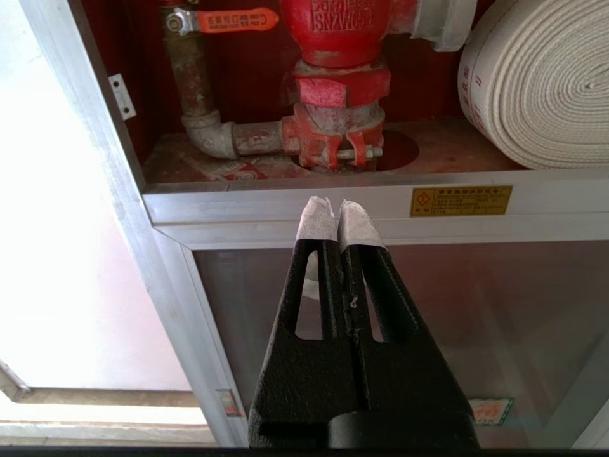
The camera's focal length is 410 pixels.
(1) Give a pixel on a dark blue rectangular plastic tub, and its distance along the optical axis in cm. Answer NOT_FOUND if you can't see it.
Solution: NOT_FOUND
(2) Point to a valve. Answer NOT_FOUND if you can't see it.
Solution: <337, 25>
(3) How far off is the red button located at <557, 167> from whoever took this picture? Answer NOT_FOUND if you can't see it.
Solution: NOT_FOUND
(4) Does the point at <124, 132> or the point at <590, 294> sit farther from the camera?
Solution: the point at <590, 294>
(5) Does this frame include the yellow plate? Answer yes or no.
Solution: yes
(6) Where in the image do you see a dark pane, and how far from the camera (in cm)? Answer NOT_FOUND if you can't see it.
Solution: <495, 317>, 50.0 centimeters
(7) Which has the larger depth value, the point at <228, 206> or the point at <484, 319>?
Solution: the point at <484, 319>
